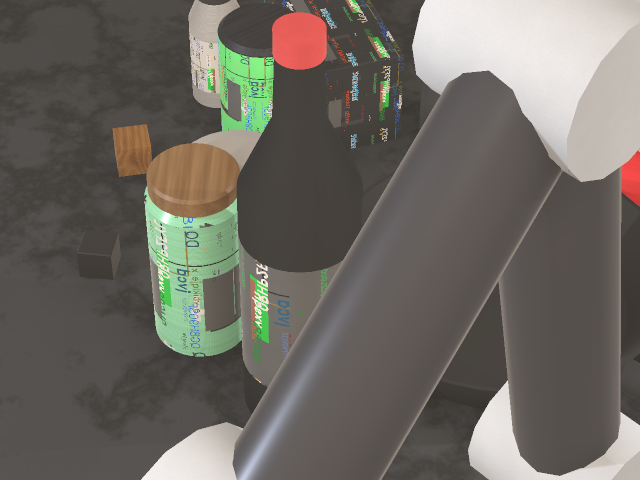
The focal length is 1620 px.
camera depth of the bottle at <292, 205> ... 93.7 cm
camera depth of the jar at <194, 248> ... 104.1 cm
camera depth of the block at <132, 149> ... 124.0 cm
